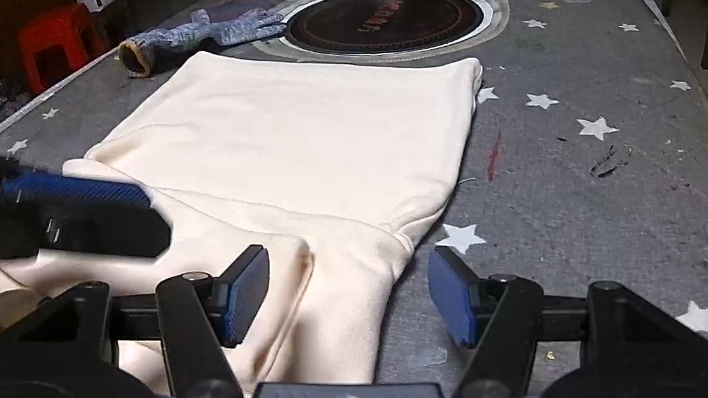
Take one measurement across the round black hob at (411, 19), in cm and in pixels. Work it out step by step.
Physical size ≈ 23.4 cm
Edge pixels: (287, 25), (483, 16)
Size in pixels = √((483 - 287)² + (25 - 16)²) = 196 px
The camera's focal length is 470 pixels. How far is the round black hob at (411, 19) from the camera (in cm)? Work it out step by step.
Depth = focal length · physical size / size in pixels = 470 · 23.4 / 196 = 56.1 cm
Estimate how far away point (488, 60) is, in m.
0.410
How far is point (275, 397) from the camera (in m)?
0.055
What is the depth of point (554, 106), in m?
0.331
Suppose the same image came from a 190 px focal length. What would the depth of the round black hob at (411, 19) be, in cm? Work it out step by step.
Depth = focal length · physical size / size in pixels = 190 · 23.4 / 196 = 22.7 cm
